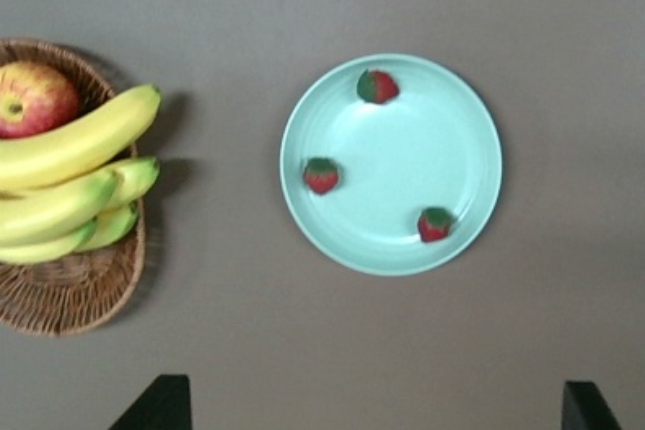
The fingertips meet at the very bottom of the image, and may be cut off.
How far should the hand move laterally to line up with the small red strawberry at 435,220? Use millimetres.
26 mm right
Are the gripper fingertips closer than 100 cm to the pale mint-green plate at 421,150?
yes
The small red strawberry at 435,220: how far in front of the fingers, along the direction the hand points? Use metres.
roughly 0.404 m
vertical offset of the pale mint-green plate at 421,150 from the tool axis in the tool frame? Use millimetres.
51 mm up
